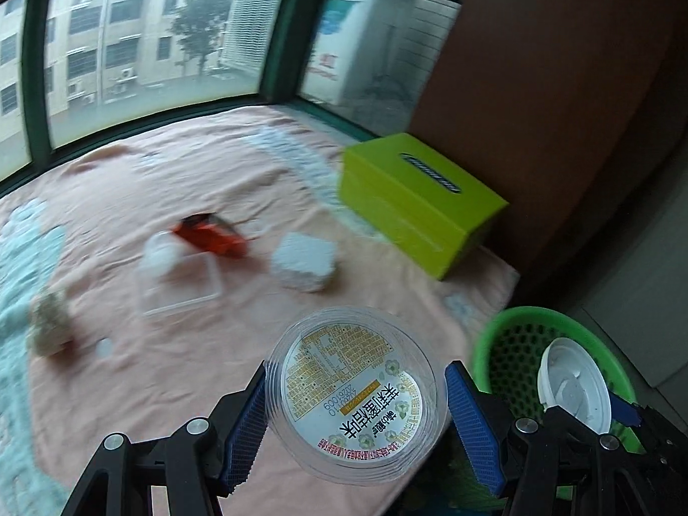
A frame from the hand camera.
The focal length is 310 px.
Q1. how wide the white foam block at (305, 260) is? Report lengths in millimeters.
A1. 68 mm.

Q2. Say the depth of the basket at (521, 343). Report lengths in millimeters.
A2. 397 mm.

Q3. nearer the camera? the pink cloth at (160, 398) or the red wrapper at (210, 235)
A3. The pink cloth.

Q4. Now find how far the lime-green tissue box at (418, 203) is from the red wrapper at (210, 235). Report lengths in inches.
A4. 9 in.

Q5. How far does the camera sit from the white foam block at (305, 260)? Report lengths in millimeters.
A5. 317 mm.

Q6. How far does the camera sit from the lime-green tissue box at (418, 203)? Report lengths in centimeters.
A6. 35 cm.

